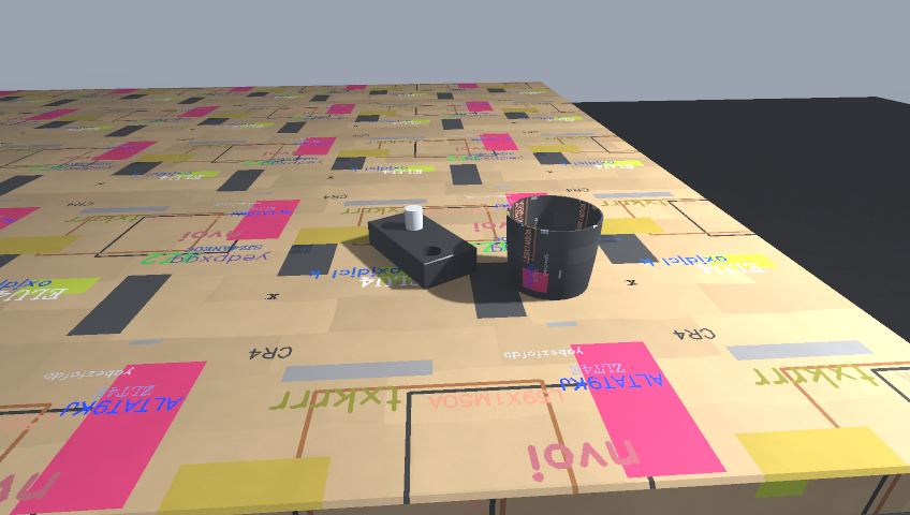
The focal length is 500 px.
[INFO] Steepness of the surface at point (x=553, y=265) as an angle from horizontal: 86 degrees
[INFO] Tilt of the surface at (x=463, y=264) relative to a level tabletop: 90 degrees
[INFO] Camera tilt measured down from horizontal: 28 degrees
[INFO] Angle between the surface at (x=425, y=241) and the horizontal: 2 degrees
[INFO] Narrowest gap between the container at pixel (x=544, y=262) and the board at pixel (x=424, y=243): 21 millimetres
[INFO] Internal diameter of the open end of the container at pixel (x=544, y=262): 59 millimetres
